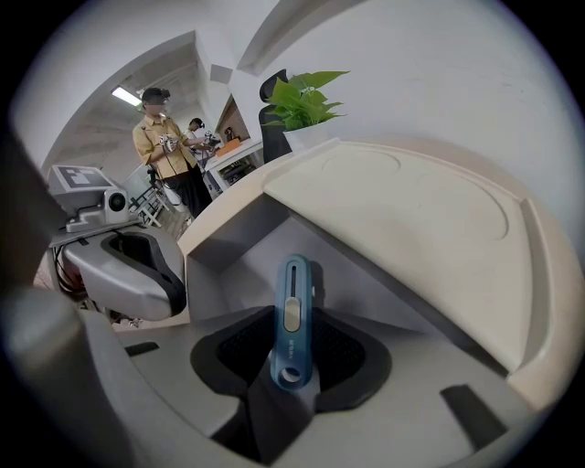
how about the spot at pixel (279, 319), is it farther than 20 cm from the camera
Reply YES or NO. NO
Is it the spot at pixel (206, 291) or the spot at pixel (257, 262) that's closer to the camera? The spot at pixel (206, 291) is nearer.
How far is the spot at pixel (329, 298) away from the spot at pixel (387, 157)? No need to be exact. Somewhere around 16 cm.
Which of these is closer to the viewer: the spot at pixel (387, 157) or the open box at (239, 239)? The nearer one is the spot at pixel (387, 157).
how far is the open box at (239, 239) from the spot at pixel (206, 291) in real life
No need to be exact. 8 cm or so.
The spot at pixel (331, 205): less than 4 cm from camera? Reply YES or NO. NO
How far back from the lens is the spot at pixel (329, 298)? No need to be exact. Maybe 12 cm.
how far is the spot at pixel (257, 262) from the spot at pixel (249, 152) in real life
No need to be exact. Looks like 122 cm.
